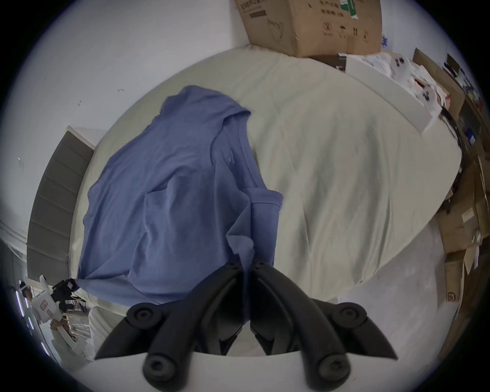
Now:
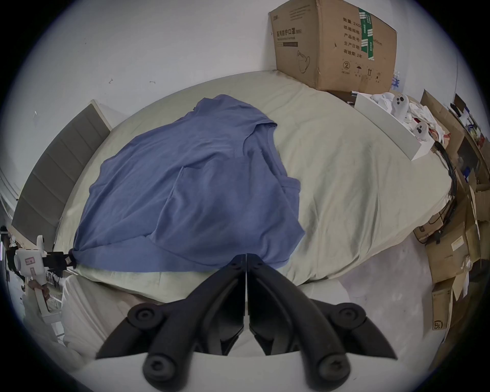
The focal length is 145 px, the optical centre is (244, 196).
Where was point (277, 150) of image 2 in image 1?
[253, 148]
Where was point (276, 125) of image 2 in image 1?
[249, 113]
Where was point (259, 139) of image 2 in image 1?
[228, 137]
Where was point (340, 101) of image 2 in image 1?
[327, 66]
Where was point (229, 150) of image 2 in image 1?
[195, 162]
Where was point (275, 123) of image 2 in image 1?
[248, 111]
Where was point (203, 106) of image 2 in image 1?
[166, 107]
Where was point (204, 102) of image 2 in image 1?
[168, 102]
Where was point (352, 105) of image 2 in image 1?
[342, 70]
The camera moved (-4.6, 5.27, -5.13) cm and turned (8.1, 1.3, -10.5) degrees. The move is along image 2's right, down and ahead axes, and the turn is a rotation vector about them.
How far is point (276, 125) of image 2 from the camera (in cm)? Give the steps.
Match in image 1: (249, 113)
Lens distortion: too large to triangulate
Depth: about 31.6 cm
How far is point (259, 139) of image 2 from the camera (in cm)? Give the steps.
Match in image 1: (228, 137)
Lens distortion: small
Corrected for the turn = (228, 137) rotated by (-8.1, -1.3, 10.5) degrees = (234, 157)
Disparity in x = 234 - 259 = -25 px
Pixels from centre = 234 - 244 = -10 px
Depth = (focal length * move right - pixels from centre * move ahead) / disparity = (145 * (-4.6) - (-10) * (-5.13)) / (-25) = (-667 - 51.3) / (-25) = -718.3 / (-25) = 28.7 cm
